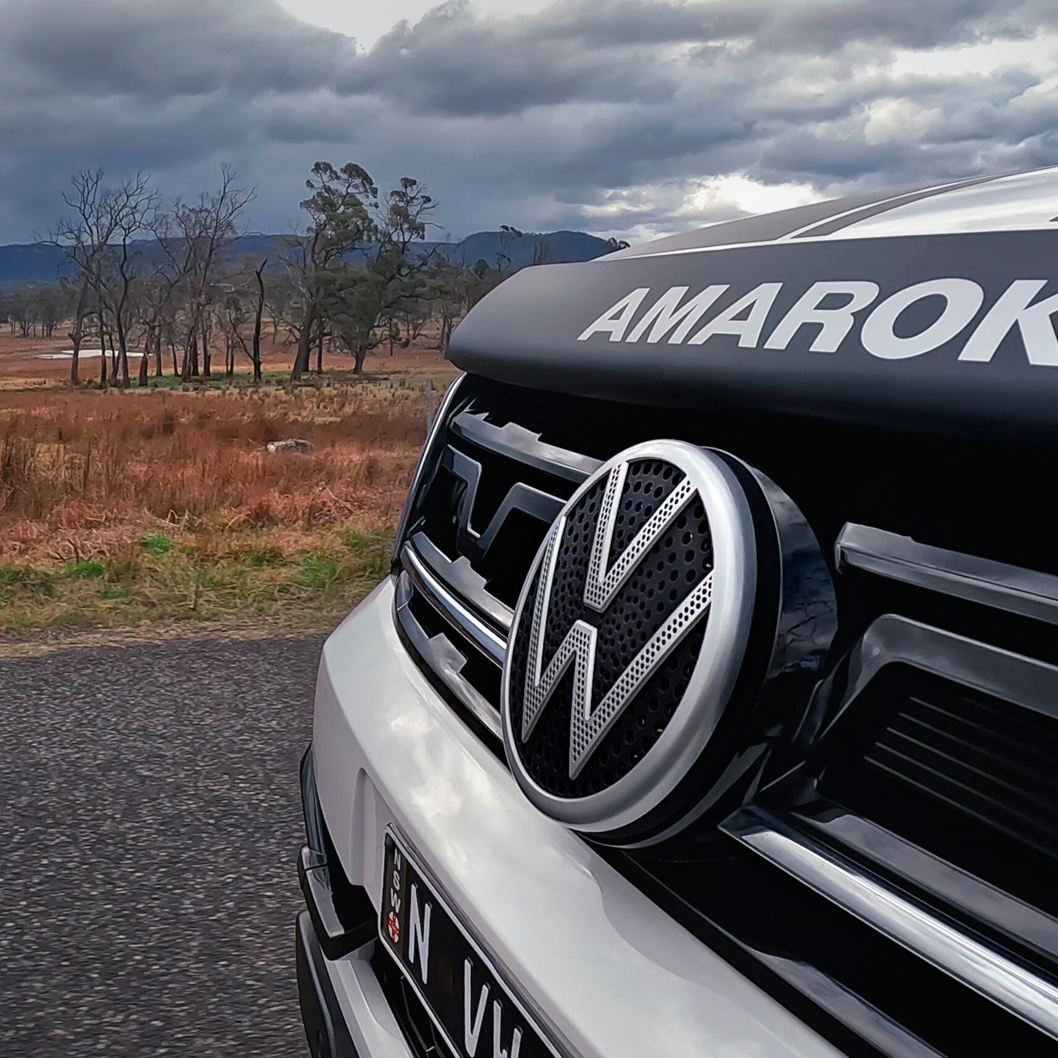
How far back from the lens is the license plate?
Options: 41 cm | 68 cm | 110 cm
110 cm
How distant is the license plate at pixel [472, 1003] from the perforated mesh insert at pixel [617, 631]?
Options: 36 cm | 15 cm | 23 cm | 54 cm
23 cm
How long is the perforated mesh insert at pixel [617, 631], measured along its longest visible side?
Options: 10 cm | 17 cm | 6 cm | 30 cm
17 cm
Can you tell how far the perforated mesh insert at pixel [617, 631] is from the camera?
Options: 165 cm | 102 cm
102 cm
